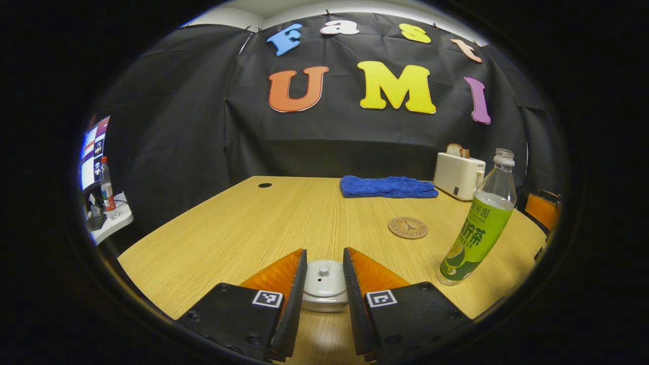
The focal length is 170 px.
Measured in 3D, the distance from point (x=388, y=277) to the white teapot lid at pixel (x=323, y=278) is 5.5 cm.
The camera is separated from the wooden table at pixel (x=243, y=228) by 30.4 cm.
In the real scene, the blue towel at pixel (x=388, y=186) and the wooden table at pixel (x=243, y=228) are separated by 44.2 cm, point to point.
The depth of the round brown coaster at pixel (x=408, y=227) is 29.3 cm.
Along the camera's viewing axis, the white teapot lid at pixel (x=323, y=278) is 11.5 cm out.
The distance from the camera to the blue towel at pixel (x=388, y=186) is 50.3 cm.
Point (x=264, y=116) appears at a camera distance of 68.9 cm.
